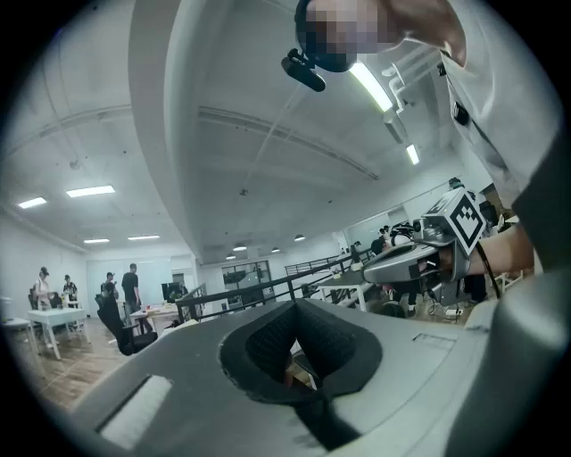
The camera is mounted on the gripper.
Has the spot at pixel (302, 245) got more than 46 feet of space between it and the camera? True or false? false
I'm trying to figure out if the spot at pixel (237, 148) or the spot at pixel (206, 195) is closer to the camera. Which? the spot at pixel (237, 148)
What depth would a depth sensor at the camera report for the spot at pixel (252, 180), in feet? Round it. Say it as you would aloud. eleven feet
From the camera, how far is the spot at pixel (374, 145), in feet? Round it. Say it as you would aloud. ten feet
Depth reading at the spot at pixel (325, 176), in feet? Round it. Say it as you would aloud. thirteen feet
what is distance of the spot at pixel (387, 145) to the camera
I need it in feet. Round it. Say it as you would aloud. nine feet
